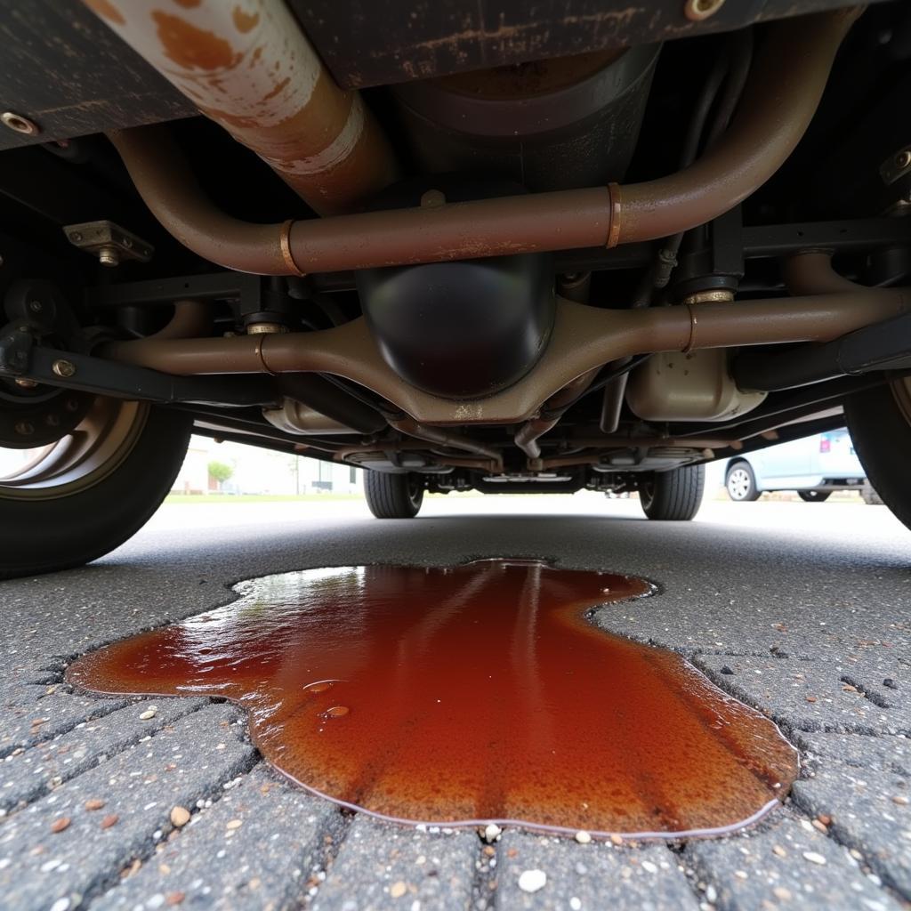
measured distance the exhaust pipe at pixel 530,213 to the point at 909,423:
78 cm
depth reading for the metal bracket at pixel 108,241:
81 cm
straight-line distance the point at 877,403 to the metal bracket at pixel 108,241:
126 cm
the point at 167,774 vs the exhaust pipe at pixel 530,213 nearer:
The point at 167,774
